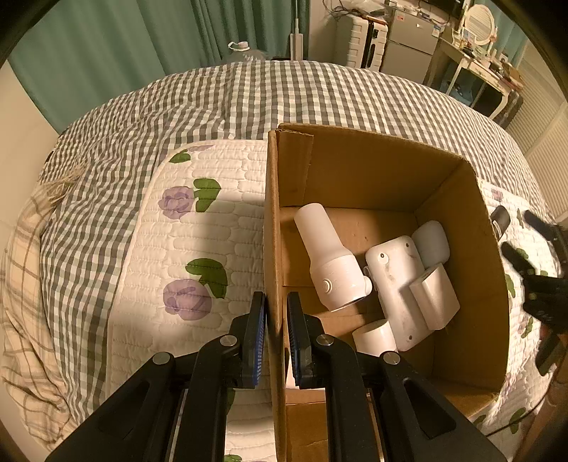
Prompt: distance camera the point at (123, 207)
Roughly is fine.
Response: Somewhere near 24 cm.

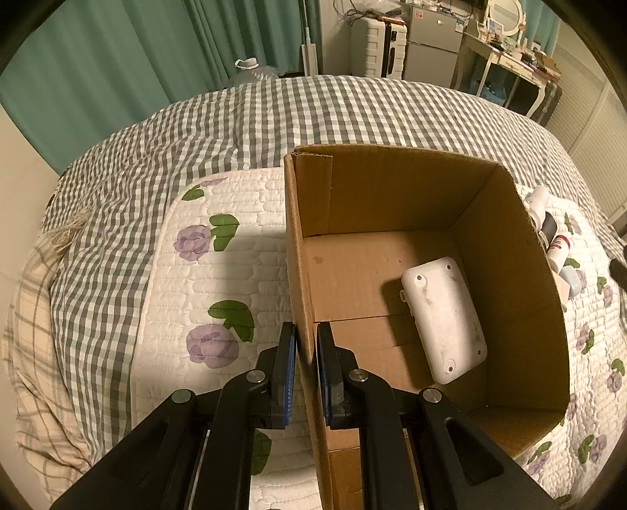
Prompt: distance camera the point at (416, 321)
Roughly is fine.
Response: Somewhere near 18 cm.

